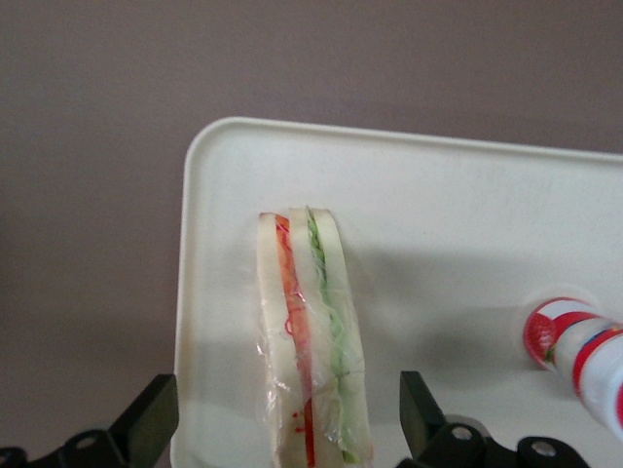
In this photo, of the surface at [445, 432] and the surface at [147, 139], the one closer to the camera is the surface at [445, 432].
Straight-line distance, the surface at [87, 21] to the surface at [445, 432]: 11.7 inches.
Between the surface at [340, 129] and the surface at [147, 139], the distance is 5.0 inches.
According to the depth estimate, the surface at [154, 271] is 10.2 inches from the camera.
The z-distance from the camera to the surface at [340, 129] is 9.1 inches.
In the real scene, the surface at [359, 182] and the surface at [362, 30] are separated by 3.7 inches, point to point.
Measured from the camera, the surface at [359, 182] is 9.5 inches away.
